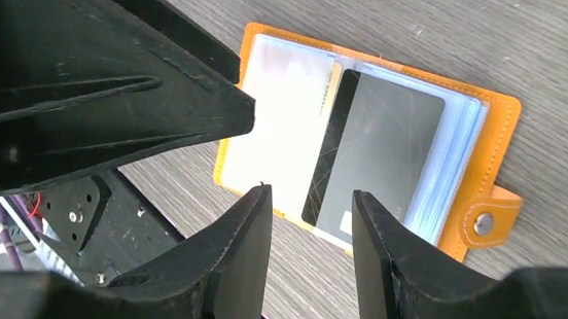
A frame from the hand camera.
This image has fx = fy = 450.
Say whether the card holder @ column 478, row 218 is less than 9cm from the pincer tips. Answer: Yes
